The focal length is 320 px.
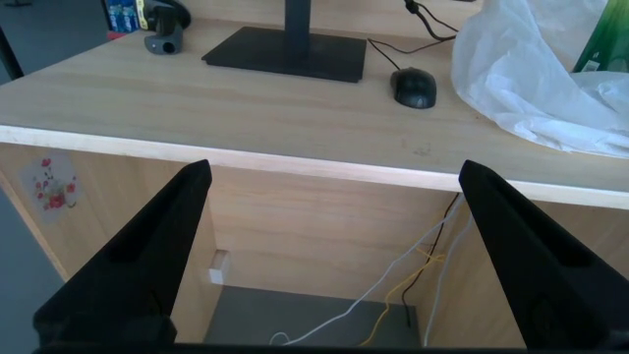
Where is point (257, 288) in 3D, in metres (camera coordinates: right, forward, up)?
(-0.194, 1.158, -0.377)

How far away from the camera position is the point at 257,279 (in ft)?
3.817

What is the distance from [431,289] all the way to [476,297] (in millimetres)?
237

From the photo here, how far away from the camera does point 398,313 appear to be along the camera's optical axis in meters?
1.107

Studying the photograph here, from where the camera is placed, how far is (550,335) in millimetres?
76

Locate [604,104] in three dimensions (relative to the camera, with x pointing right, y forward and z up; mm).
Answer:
(267, 292, 72)

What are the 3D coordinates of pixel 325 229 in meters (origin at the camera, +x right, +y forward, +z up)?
(0.040, 0.967, -0.139)

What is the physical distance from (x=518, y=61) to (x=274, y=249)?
0.850 meters

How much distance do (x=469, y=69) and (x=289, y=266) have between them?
2.836 feet

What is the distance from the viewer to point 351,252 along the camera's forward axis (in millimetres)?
1017

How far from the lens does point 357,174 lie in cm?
28.9

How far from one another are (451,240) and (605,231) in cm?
44.1

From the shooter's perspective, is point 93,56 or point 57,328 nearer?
point 57,328

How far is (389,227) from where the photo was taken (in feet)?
3.062

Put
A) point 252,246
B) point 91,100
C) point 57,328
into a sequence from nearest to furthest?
point 57,328 < point 91,100 < point 252,246

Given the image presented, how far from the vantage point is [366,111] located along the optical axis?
0.363 metres

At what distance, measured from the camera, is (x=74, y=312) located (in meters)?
0.063

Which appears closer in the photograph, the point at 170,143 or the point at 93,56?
the point at 170,143

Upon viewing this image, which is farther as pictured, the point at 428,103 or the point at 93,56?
the point at 93,56

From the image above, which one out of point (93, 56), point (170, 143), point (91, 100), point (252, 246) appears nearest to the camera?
point (170, 143)

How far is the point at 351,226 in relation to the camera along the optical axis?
37.37 inches

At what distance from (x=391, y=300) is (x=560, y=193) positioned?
92.0 cm

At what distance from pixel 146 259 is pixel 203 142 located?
0.752 ft
